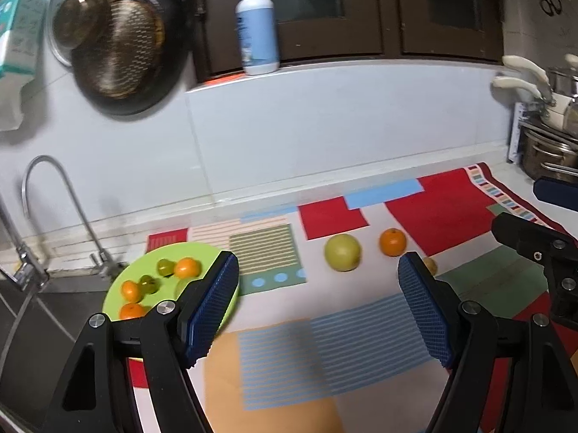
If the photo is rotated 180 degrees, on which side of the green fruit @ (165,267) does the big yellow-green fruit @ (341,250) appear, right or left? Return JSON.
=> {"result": "left"}
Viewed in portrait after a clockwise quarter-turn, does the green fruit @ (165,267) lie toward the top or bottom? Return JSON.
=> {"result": "top"}
